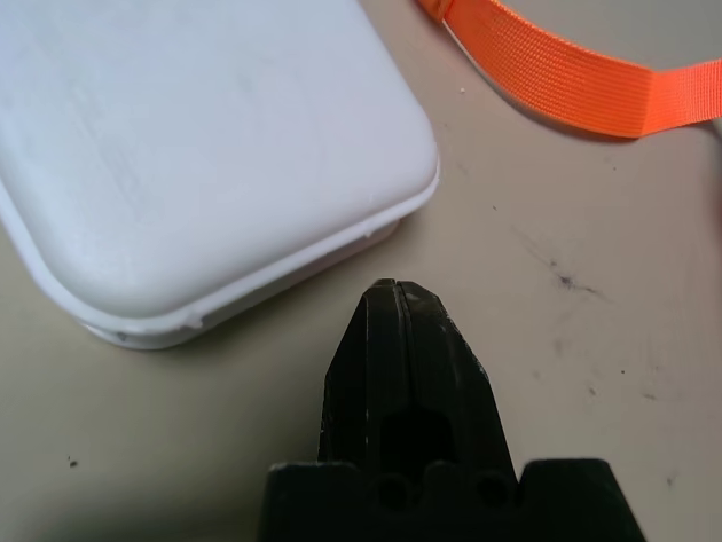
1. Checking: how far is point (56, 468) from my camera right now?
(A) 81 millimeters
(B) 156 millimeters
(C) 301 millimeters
A
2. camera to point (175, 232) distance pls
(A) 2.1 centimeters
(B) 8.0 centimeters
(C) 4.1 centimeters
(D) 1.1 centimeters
B
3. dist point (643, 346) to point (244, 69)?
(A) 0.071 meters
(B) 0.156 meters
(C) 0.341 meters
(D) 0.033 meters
B
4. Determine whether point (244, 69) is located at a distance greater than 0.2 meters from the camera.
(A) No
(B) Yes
A
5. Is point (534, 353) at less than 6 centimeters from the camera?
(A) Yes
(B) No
B
